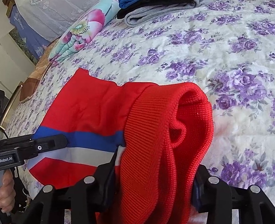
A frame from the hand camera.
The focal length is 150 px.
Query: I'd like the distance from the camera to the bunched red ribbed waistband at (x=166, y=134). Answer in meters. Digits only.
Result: 0.074
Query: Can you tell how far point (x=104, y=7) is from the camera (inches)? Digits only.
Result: 22.8
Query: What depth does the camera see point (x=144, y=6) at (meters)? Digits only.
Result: 0.356
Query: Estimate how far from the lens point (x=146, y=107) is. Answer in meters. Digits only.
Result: 0.088
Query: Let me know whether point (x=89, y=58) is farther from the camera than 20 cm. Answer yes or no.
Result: yes
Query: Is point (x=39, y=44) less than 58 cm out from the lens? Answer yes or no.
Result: no
